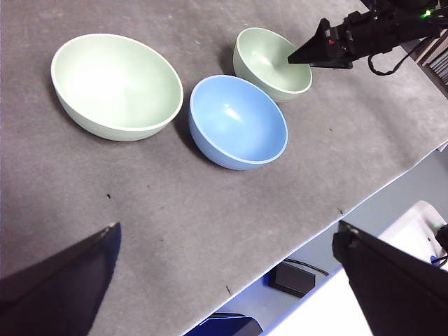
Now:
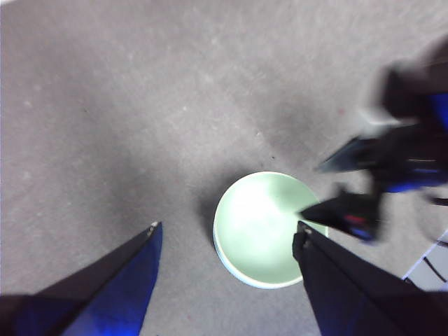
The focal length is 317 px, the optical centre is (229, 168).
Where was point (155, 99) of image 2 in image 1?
out of view
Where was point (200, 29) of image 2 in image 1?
out of view
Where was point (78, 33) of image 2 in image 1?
out of view
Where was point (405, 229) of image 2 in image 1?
[354, 172]
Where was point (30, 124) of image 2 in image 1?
out of view
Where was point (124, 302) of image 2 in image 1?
on the gripper
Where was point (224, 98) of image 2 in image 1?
[208, 24]
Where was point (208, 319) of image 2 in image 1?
[168, 192]
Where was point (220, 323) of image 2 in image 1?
[180, 199]
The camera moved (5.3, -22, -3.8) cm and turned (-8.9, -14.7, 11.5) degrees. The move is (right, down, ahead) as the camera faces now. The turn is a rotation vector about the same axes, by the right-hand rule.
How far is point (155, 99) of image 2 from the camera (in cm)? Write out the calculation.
In image 1: out of view, so can't triangulate
Estimated depth ≈ 54.4 cm
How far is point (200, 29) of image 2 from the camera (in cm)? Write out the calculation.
In image 1: out of view, so can't triangulate
Estimated depth ≈ 62.0 cm
